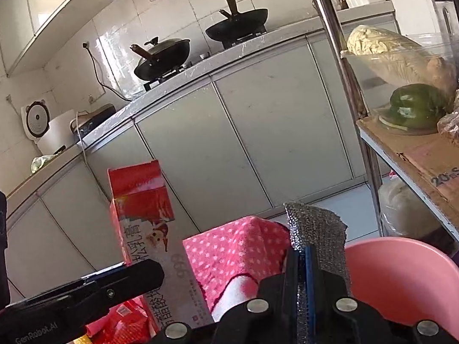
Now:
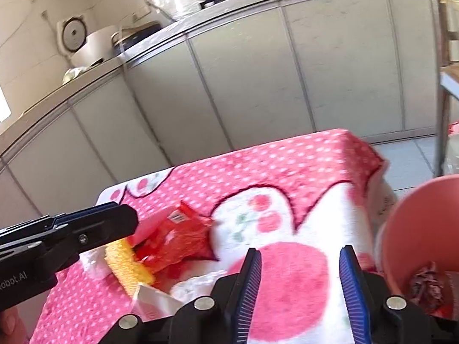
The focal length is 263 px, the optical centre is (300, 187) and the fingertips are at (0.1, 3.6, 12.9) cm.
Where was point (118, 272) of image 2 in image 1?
out of view
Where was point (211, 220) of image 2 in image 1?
[149, 312]
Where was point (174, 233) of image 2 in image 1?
[121, 324]
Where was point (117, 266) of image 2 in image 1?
out of view
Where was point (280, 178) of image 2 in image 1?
[198, 272]
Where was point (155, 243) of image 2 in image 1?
[108, 332]
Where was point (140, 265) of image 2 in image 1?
out of view
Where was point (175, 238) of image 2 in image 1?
[121, 328]
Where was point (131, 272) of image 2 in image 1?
out of view
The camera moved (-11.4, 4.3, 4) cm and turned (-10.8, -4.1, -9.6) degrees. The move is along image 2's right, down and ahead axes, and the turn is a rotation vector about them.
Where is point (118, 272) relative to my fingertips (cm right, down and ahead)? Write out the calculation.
In image 1: out of view, so can't triangulate
Estimated depth ≈ 22.7 cm
Right of the camera ≈ -20.0 cm
Down from the camera ≈ 9.3 cm
From the fingertips = (right, down, depth) − fingertips = (-20.0, 9.3, 22.7) − (0.1, 3.6, 12.9) = (-20.1, 5.7, 9.8) cm
Between the fingers? no
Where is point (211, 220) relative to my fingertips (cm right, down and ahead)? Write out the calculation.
In image 1: (149, 312)
Lens distortion: too large to triangulate
Estimated depth ≈ 31.7 cm
Right of the camera ≈ -11.2 cm
Down from the camera ≈ 4.1 cm
From the fingertips = (right, down, depth) − fingertips = (-11.2, 4.1, 31.7) − (0.1, 3.6, 12.9) = (-11.3, 0.5, 18.8) cm
Between the fingers? no
